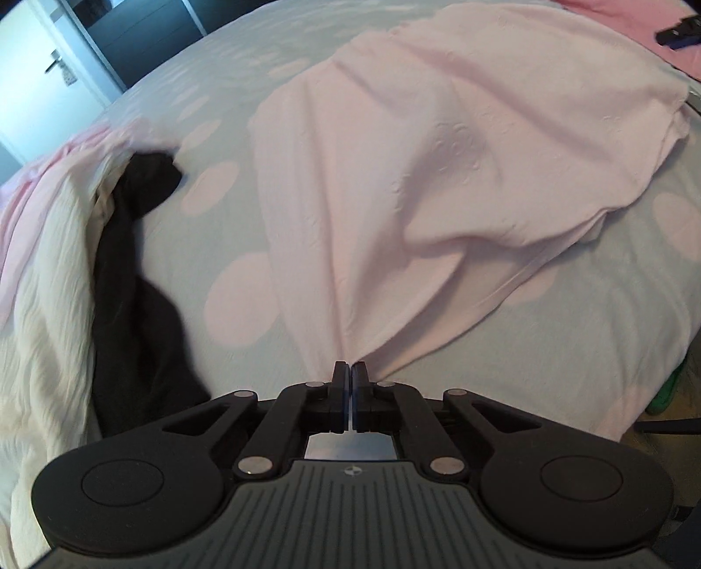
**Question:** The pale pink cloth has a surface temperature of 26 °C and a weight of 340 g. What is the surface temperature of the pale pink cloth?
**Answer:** 26 °C

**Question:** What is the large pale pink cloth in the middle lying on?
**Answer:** a spotted bed cover

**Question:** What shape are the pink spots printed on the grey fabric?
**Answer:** round

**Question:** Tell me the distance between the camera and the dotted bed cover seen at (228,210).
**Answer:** approximately 27.2 centimeters

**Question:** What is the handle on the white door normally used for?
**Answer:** opening

